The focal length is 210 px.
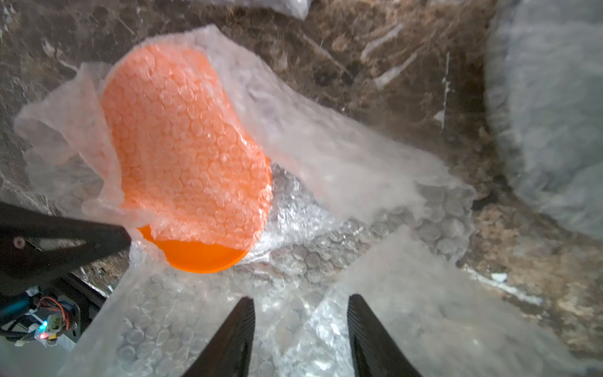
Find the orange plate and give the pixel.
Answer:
[201,257]

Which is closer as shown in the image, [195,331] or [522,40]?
[522,40]

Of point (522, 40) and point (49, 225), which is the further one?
point (49, 225)

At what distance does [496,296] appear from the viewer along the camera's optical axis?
126 mm

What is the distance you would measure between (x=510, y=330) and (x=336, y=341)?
110mm

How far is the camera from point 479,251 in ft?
0.405

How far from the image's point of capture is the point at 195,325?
8.36 inches

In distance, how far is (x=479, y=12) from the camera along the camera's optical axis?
10.0 centimetres

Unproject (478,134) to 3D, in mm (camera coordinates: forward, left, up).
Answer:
(111, -92, 26)

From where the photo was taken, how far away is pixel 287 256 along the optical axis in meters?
0.162

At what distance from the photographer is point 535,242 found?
0.115 m

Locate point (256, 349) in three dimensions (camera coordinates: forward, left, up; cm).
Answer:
(19.5, 4.1, -13.8)

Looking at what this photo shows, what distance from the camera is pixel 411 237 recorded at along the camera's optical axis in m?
0.132

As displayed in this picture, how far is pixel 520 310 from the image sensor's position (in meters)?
0.124

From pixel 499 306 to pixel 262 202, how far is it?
0.509ft

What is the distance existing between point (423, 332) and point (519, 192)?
0.102 meters

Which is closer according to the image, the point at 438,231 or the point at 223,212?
the point at 438,231
